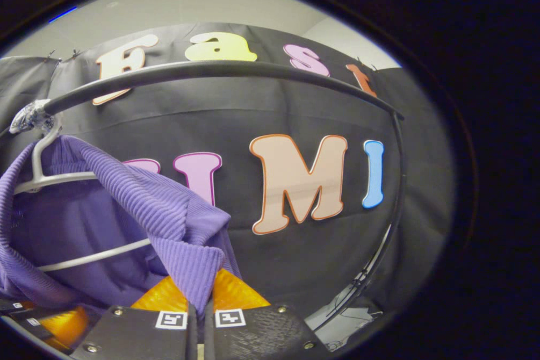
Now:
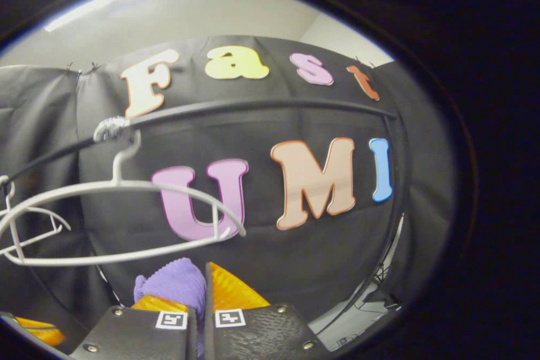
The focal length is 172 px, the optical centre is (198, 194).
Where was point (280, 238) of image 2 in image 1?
[256, 243]
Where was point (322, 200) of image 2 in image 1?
[306, 203]
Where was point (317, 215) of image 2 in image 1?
[299, 219]
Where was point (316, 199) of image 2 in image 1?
[300, 202]
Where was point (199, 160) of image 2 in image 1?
[167, 152]
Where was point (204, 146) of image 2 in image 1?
[174, 137]
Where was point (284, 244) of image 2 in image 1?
[260, 250]
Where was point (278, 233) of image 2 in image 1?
[254, 238]
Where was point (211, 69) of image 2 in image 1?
[192, 53]
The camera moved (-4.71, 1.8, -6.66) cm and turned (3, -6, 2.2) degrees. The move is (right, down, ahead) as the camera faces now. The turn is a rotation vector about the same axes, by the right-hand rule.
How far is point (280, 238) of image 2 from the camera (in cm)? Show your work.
In image 1: (256, 243)
Lens distortion: too large to triangulate
Depth by eye ~ 51.8 cm
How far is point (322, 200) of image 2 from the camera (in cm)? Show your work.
In image 1: (306, 203)
Lens distortion: too large to triangulate
Depth by eye ~ 46.6 cm
